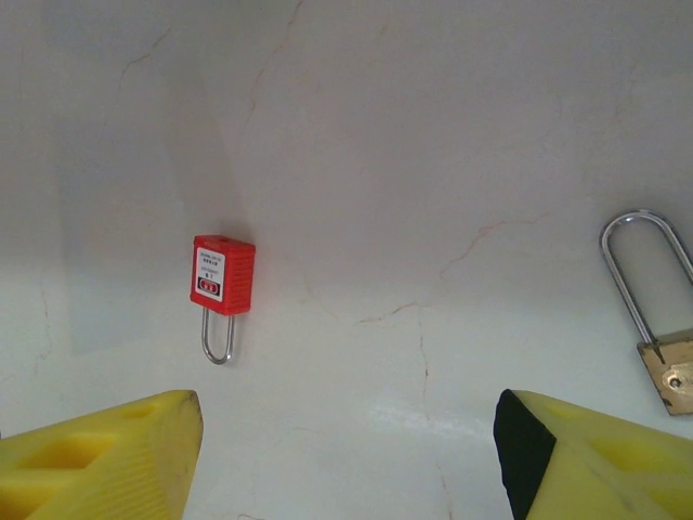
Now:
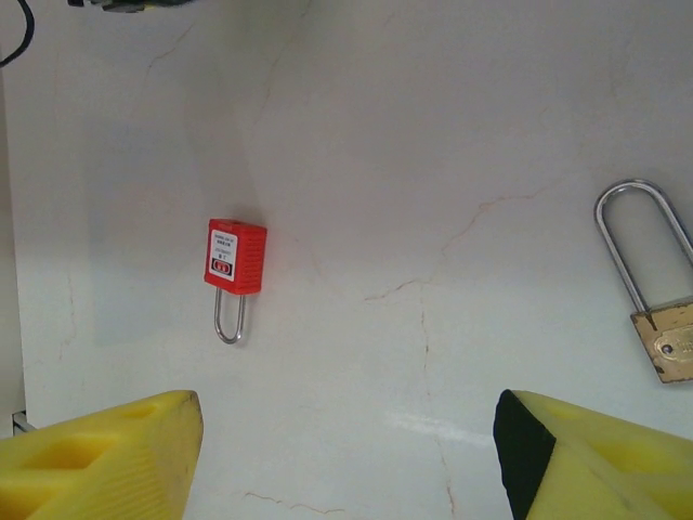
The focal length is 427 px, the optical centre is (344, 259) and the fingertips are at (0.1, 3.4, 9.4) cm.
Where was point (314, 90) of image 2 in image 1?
[302, 103]
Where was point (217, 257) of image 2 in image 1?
[203, 276]
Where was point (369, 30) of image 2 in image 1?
[360, 44]
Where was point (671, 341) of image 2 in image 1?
[680, 375]
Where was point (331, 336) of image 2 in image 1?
[326, 358]
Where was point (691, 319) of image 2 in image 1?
out of view
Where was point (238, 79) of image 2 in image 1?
[222, 88]
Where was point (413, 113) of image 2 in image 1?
[407, 132]
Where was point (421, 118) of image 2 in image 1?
[416, 138]
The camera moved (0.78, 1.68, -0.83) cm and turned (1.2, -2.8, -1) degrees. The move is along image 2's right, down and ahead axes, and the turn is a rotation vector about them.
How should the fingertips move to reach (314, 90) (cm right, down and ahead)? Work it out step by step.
In image 1: (302, 103)
Lens distortion: small
With the camera's turn undone = (302, 103) rotated by (-1.2, 2.8, 1) degrees = (326, 113)
Shift in y = 113 - 90 = 23 px
Pixels from centre = 113 - 259 = -146 px
Depth = (focal length * move down - pixels from centre * move ahead) / shift = (427 * 1.68 - (-146) * (-0.83)) / 23 = (717.36 - 121.18) / 23 = 596.18 / 23 = 25.9 cm
Right of the camera: about -1.8 cm
Down from the camera: about -10.4 cm
From the fingertips = (right, down, depth) - fingertips = (-1.8, -10.4, 25.9) - (0.1, 3.4, 9.4) = (-1.9, -13.8, 16.5) cm
Between the fingers? no
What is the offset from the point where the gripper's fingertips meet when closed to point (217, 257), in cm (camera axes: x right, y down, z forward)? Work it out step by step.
In image 1: (203, 276)
Lens distortion: small
With the camera's turn undone = (203, 276) rotated by (-1.2, 2.8, 1) degrees = (225, 282)
Shift in y = 282 - 257 = 25 px
Pixels from centre = 282 - 259 = 23 px
Depth = (focal length * move down - pixels from centre * move ahead) / shift = (427 * 1.68 - 23 * (-0.83)) / 25 = (717.36 - (-19.09)) / 25 = 736.45 / 25 = 29.5 cm
Right of the camera = (x - centre x) * depth / focal length = (217 - 344) * 29.5 / 427 = -8.8 cm
Down from the camera = (y - centre y) * depth / focal length = (257 - 259) * 29.5 / 427 = -0.1 cm
From the fingertips = (right, down, depth) - fingertips = (-8.8, -0.1, 29.5) - (0.1, 3.4, 9.4) = (-8.9, -3.5, 20.1) cm
Between the fingers? no
